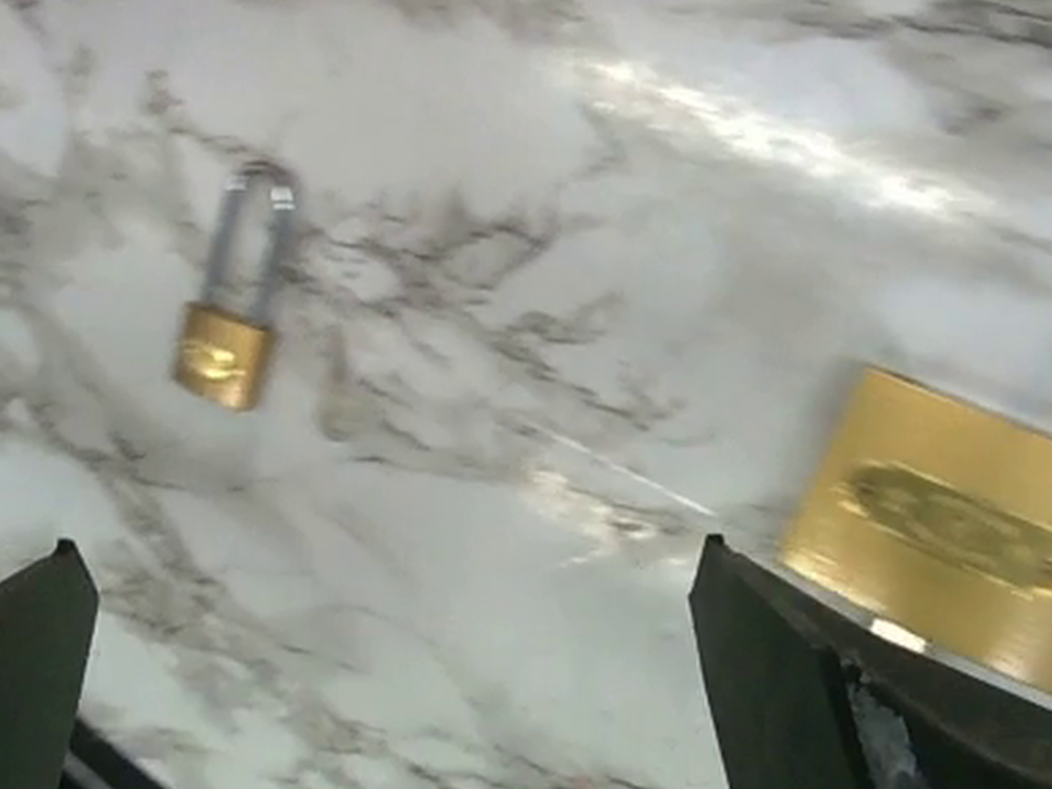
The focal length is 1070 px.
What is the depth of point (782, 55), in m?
0.249
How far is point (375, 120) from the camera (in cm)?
30.3
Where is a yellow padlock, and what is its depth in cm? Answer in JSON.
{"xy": [223, 351], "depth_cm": 32.4}
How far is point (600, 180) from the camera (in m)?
0.273
